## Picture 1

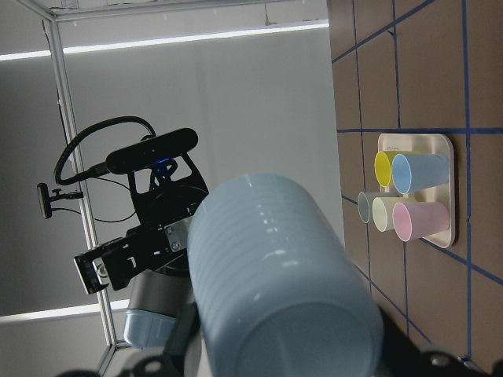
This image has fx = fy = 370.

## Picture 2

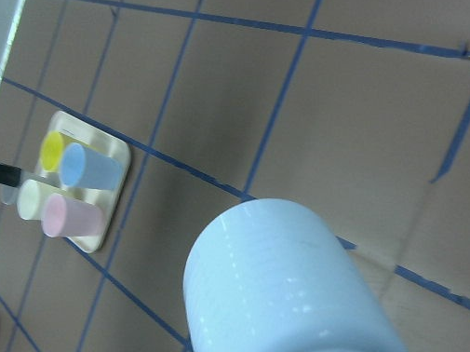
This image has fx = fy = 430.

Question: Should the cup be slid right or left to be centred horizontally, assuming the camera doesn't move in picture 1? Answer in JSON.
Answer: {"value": "left"}

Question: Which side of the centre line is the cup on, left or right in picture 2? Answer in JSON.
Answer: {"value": "left"}

